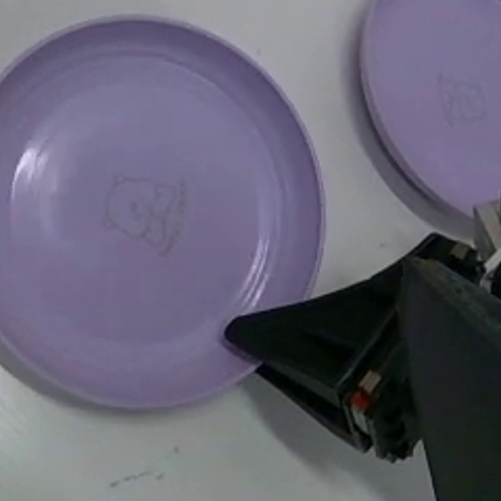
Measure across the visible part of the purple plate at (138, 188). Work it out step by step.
Physical span ≈ 20.8 cm
Edges: (25, 362), (245, 58)
Apparent span = √((245 − 25)² + (362 − 58)²) = 375 px
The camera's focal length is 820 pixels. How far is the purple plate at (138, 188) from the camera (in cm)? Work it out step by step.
Distance from the camera = focal length × physical span / apparent span = 820 × 20.8 / 375 = 45.5 cm
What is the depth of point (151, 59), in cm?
46.1
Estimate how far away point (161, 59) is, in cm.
46.2
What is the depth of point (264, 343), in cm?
41.1
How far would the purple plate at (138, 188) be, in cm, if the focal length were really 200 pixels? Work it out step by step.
Distance from the camera = focal length × physical span / apparent span = 200 × 20.8 / 375 = 11.1 cm
